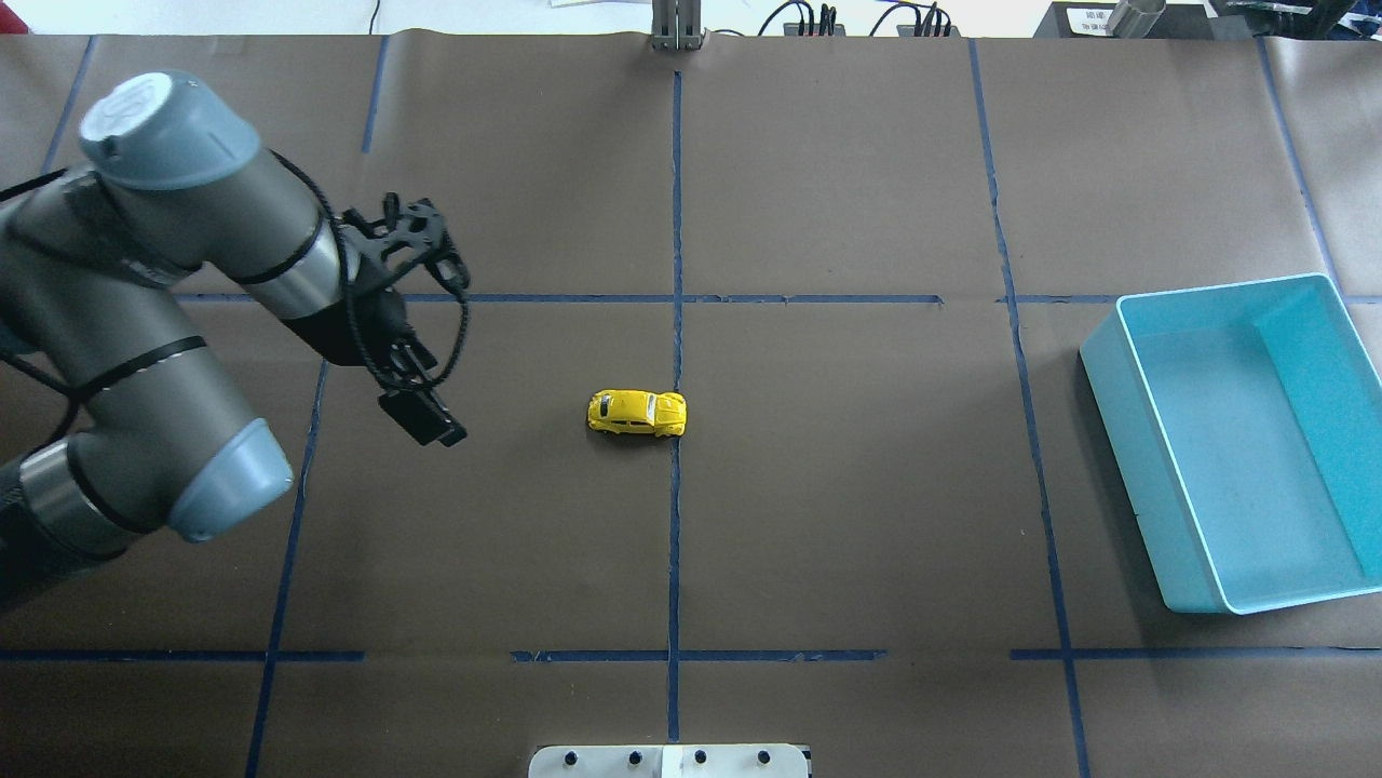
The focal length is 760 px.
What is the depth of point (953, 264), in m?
0.919
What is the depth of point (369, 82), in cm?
100.3
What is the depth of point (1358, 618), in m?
0.774
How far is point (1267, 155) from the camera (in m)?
0.978
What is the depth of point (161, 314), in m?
0.461
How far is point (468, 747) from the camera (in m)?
0.726
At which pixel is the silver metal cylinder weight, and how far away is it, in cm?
(1132, 18), 107.8 cm
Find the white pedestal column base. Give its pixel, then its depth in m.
(606, 760), 0.708 m
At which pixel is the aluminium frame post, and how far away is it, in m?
(675, 24), 0.989 m
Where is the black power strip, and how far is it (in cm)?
(934, 25), 112.6 cm
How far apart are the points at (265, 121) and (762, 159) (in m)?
0.649
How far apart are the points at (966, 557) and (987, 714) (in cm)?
15.2
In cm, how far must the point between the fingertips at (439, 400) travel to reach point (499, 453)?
15.7
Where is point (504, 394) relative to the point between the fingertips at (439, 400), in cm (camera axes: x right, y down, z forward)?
1.6, -0.3, 17.1
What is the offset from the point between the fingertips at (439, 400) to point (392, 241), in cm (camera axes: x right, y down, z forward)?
1.3, -11.6, -14.0
